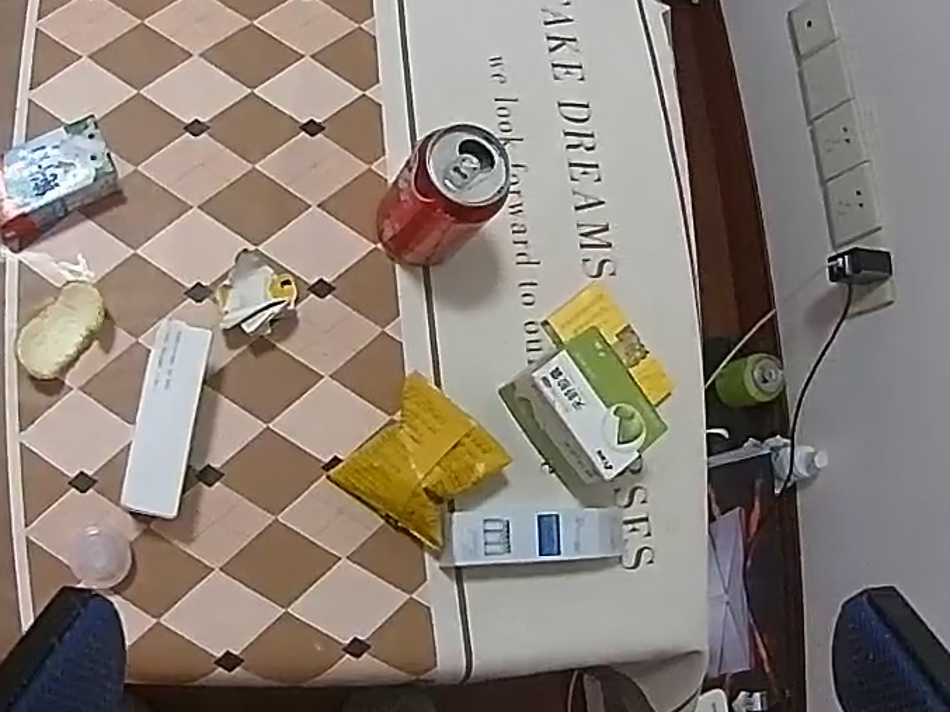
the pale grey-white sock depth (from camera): Pale grey-white sock not found.
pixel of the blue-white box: (539,537)
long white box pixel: (167,422)
